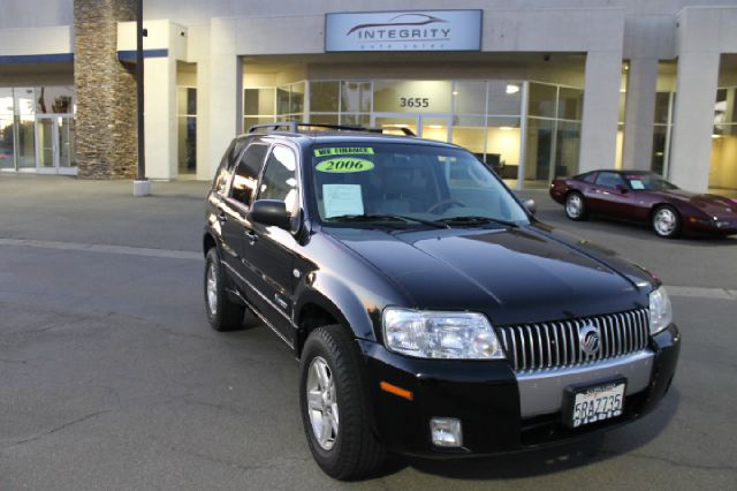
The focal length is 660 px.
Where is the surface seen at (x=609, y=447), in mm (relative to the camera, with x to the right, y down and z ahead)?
(1407, 1179, 3830)

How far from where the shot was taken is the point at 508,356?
2.95 m

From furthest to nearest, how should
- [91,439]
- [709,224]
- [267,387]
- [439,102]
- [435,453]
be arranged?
[439,102] → [709,224] → [267,387] → [91,439] → [435,453]

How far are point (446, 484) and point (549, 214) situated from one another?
14.2m

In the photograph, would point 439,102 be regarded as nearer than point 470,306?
No

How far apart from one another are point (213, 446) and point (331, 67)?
22.6 metres

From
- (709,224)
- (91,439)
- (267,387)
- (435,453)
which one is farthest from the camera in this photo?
(709,224)

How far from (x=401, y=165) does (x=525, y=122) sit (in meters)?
19.9

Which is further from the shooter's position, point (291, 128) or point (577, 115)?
point (577, 115)

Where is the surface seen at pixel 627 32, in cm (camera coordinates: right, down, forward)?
(884, -726, 2244)

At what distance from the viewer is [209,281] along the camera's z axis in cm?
650

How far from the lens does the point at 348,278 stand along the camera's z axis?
11.1ft

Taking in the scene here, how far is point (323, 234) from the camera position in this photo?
152 inches

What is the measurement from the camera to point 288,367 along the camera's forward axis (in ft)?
17.1

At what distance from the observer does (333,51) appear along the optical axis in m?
22.4

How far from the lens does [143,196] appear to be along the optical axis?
19203 mm

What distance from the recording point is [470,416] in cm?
288

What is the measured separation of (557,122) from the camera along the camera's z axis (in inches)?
953

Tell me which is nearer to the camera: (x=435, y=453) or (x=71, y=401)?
(x=435, y=453)

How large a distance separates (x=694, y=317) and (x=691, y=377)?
235cm

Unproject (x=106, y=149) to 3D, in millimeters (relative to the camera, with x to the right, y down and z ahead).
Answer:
(-9870, -3623, 24734)

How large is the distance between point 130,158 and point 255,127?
21142 mm

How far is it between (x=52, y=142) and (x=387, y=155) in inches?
1150
